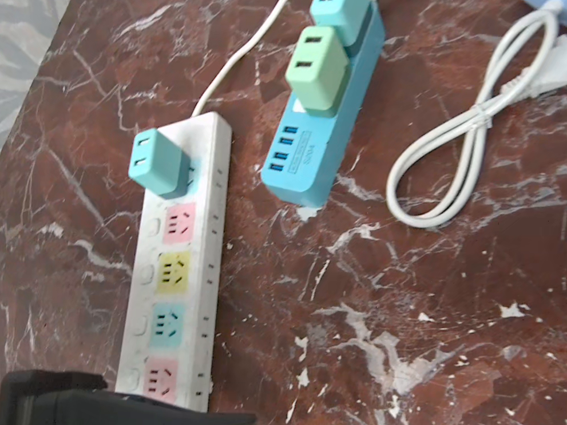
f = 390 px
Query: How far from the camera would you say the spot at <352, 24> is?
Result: Around 29.7 cm
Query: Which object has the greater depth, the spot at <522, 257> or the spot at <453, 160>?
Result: The spot at <453, 160>
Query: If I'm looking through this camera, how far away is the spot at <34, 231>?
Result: Around 49.2 cm
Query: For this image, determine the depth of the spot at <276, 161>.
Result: Around 31.8 cm
